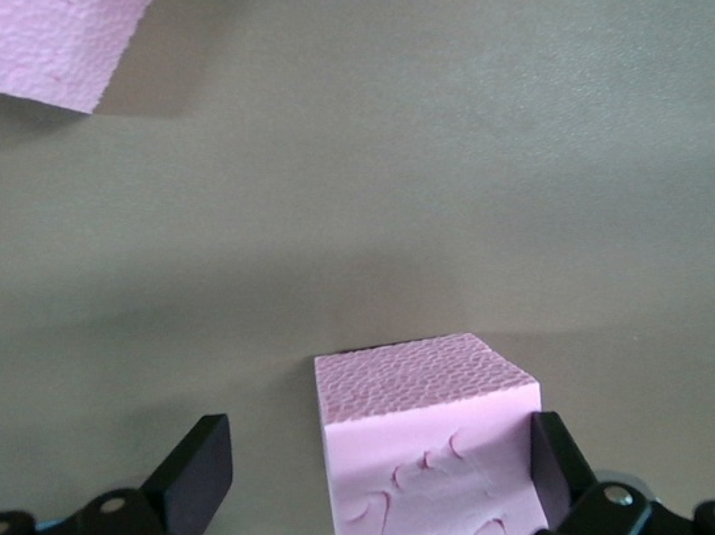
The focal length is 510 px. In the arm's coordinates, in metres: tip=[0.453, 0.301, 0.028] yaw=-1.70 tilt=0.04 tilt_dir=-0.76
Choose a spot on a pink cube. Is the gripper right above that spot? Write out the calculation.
Pink cube: pixel (430, 446)
Going straight down, the gripper lands at: (380, 421)
Error right in the picture ~ 0.015 m
Error up in the picture ~ 0.004 m
Picture right, in the arm's axes = (cos(yaw), sin(yaw)) = (cos(-1.70), sin(-1.70)) = (-0.129, -0.992)
Picture up, in the arm's axes = (-sin(yaw), cos(yaw)) = (0.992, -0.129)
Move = error right * picture right + error up * picture up = 0.015 * (-0.129, -0.992) + 0.004 * (0.992, -0.129) = (0.002, -0.015) m
Goal = tip + move = (0.453, 0.301) + (0.002, -0.015) = (0.455, 0.286) m
Distance to move = sqrt(0.002**2 + (-0.015)**2) = 0.015 m
Lined up (within 0.02 m)? 0.015 < 0.02, so yes
